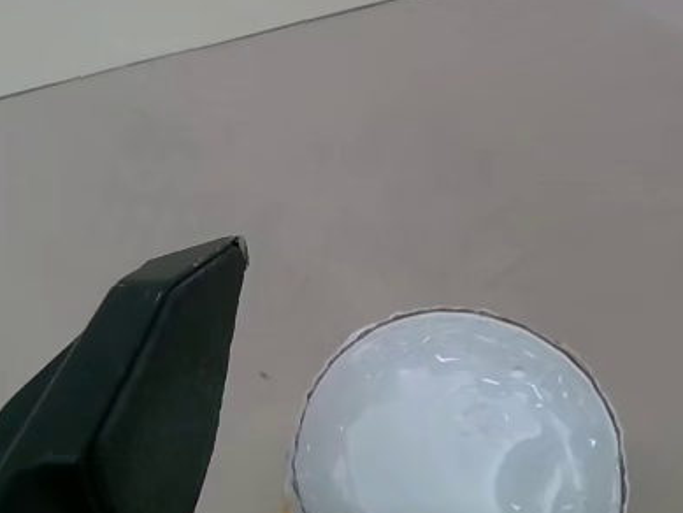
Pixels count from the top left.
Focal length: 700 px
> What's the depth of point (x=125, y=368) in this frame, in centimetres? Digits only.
7
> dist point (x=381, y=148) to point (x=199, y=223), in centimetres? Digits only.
8
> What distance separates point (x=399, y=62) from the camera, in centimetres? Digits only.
31
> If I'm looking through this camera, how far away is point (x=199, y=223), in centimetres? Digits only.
24
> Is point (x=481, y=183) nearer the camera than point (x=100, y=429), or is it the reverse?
point (x=100, y=429)
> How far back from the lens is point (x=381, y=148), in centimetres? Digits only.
27
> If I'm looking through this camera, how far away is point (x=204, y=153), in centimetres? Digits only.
27
